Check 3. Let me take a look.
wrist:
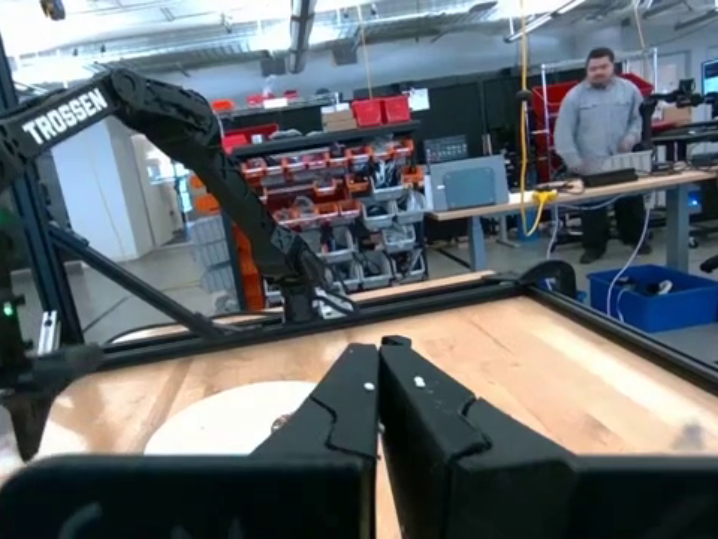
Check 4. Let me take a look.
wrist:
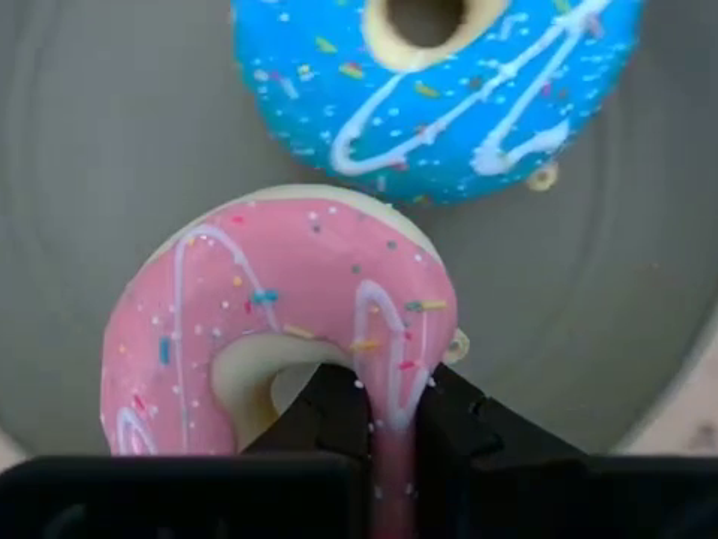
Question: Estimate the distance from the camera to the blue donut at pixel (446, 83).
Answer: approximately 0.3 feet

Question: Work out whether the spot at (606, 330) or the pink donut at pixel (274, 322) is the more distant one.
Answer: the spot at (606, 330)

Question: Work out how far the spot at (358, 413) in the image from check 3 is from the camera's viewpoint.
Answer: approximately 0.2 feet

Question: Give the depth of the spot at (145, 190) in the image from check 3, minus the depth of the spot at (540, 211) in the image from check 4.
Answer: 14.3 feet

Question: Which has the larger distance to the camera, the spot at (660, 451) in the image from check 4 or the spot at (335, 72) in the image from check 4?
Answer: the spot at (660, 451) in the image from check 4

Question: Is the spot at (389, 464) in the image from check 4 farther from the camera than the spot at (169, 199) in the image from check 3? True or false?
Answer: false

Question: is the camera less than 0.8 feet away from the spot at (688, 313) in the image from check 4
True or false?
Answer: true

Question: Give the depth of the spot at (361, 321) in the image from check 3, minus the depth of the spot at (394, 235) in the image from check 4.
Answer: 2.2 feet

